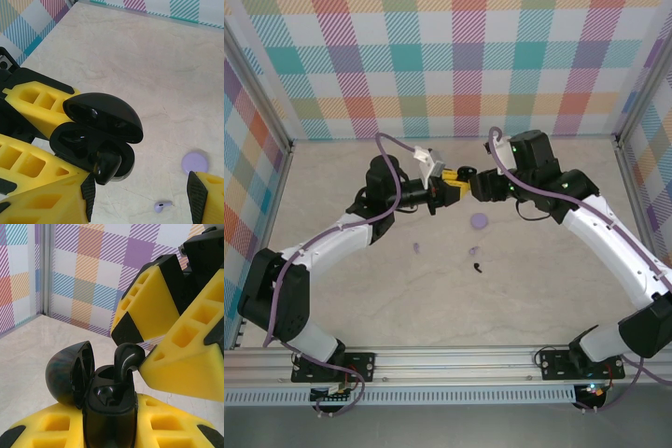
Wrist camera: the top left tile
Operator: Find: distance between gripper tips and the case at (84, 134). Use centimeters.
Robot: Something like 4.0 cm.
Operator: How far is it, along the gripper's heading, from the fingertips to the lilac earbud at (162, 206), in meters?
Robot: 0.156 m from the fingertips.
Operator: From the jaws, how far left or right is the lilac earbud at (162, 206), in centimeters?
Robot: Roughly 4.2 cm to the right for the lilac earbud at (162, 206).
